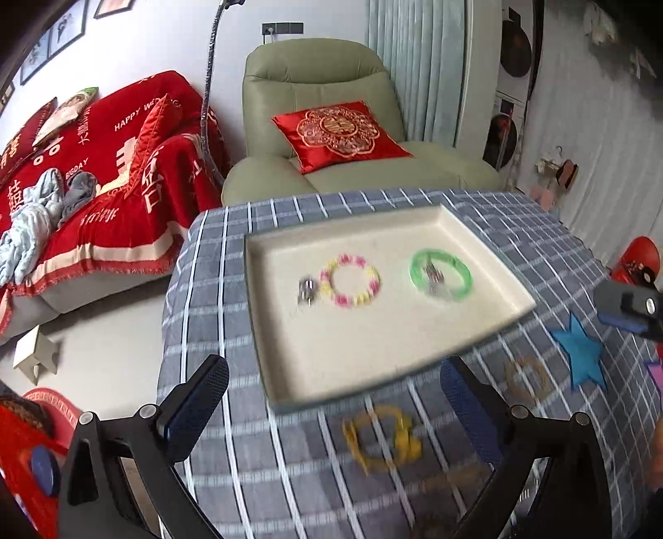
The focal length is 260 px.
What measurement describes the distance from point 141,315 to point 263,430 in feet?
3.543

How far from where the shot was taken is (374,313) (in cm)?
24.8

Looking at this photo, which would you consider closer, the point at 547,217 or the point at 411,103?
the point at 547,217

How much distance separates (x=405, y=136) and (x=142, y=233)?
1304 mm

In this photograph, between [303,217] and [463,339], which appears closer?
[463,339]

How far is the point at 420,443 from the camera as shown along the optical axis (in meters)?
0.159

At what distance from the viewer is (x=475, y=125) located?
1.003 meters

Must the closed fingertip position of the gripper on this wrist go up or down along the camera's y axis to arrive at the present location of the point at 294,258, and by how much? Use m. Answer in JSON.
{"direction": "up", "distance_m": 0.065}

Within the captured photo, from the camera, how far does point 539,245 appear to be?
35.0cm

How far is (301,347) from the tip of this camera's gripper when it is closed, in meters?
0.098

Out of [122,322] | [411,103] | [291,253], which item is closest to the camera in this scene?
[291,253]

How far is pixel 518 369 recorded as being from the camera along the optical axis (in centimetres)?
19.9

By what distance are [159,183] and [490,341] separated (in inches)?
33.87

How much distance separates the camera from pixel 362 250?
31.6cm

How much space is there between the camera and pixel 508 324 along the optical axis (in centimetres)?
22.9

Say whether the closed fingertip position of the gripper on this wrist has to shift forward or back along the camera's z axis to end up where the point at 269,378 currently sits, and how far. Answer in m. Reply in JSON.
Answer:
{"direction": "forward", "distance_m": 0.062}

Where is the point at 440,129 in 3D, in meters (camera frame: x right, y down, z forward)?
(0.515, -0.746, 1.004)

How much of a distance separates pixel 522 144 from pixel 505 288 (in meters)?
2.393

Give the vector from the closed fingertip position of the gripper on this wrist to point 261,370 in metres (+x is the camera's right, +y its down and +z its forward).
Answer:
(-0.053, 0.028, 0.041)

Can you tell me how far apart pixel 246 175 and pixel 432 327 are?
2.102 feet

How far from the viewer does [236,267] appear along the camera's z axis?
29.7 centimetres

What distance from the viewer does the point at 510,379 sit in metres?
0.192

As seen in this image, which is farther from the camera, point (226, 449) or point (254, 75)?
point (254, 75)

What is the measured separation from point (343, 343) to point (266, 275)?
4.80 inches

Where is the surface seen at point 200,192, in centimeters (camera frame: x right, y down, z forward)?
(-41.3, -28.0, 67.4)

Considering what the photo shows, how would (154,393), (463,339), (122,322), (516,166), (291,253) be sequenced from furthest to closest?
(516,166) > (122,322) > (154,393) > (291,253) > (463,339)

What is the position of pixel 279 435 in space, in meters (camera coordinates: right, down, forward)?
(-0.043, 0.117, 0.169)
